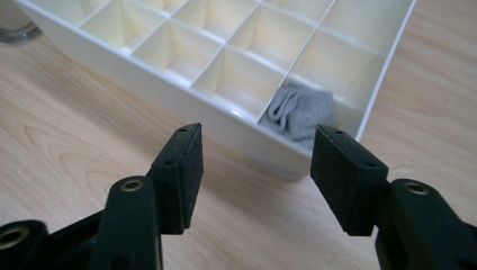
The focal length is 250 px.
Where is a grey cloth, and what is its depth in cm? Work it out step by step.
Location: (300, 109)
Edge pixels: (274, 97), (328, 125)
Size in pixels = √((328 - 274)² + (125 - 97)²) = 61 px
Actual size ≈ 4.9 cm
Depth = focal length · actual size / size in pixels = 250 · 4.9 / 61 = 20.1 cm
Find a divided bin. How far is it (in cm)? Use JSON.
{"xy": [336, 47], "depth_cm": 22.3}
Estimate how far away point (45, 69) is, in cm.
24.1
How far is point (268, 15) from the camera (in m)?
0.23
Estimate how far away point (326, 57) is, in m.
0.24
